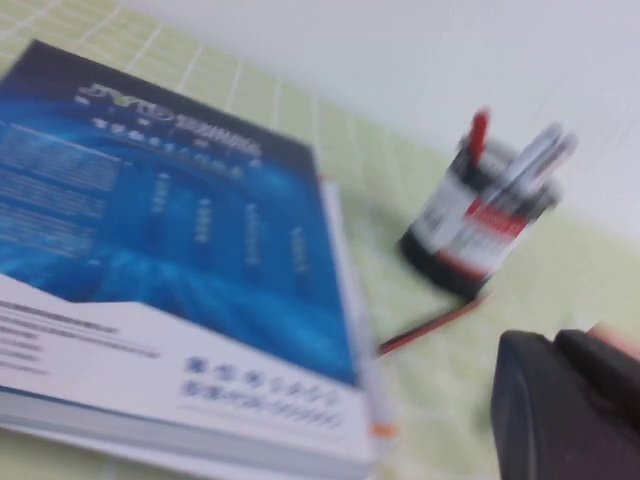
Find the distance between the spot at pixel (x=19, y=337) and the camera. In cm, please. Just the number.
22.1

Camera distance of the spot at pixel (x=594, y=390) in cm? Just the number.
8.9

Okay, the spot at pixel (x=250, y=272) versus the spot at pixel (x=516, y=60): which one's closer to the camera?
spot at pixel (x=250, y=272)

i need the depth for the spot at pixel (x=93, y=382)
In cm, please. Just the number.
22.1

Please tell me the depth of the spot at pixel (x=145, y=161) as seen from the camera. In cm, please. Just the number.
35.2

I'd like the distance from the camera to the spot at pixel (x=390, y=48). In cm, please. Just the number.
72.4

How far is it from the spot at pixel (x=594, y=390) over to the spot at pixel (x=250, y=272) in cm? Just the number.
23.6

